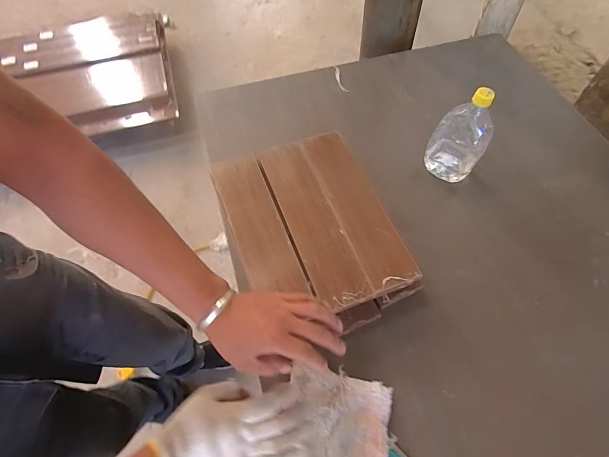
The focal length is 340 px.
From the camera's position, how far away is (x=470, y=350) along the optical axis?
1.779 feet

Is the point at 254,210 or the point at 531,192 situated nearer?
the point at 254,210

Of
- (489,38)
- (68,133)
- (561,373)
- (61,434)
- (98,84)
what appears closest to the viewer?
(68,133)

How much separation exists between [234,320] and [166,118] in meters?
1.368

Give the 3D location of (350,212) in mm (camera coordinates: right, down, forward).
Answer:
(78, -27, 580)

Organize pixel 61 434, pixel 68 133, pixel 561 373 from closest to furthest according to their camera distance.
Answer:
pixel 68 133
pixel 561 373
pixel 61 434

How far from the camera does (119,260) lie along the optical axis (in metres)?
0.390

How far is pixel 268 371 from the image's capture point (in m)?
0.406

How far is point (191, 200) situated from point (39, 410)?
1.031 metres

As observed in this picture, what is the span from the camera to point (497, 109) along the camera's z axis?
738mm

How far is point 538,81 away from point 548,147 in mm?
184

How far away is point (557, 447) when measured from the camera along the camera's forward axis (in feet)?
1.516

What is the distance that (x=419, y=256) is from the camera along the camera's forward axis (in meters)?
0.604

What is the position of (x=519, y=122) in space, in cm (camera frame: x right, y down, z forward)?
(47.5, -23.4, 73.8)

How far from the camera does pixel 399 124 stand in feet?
2.526

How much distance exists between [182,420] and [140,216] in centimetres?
24.3

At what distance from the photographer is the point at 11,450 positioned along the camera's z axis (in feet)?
1.573

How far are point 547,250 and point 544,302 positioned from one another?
0.329ft

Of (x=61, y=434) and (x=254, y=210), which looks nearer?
(x=254, y=210)

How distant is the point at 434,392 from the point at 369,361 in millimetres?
105

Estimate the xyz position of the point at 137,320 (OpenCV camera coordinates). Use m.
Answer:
(-0.310, 0.171, 0.644)

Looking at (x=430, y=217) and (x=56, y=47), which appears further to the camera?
(x=56, y=47)

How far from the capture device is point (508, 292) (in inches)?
22.83
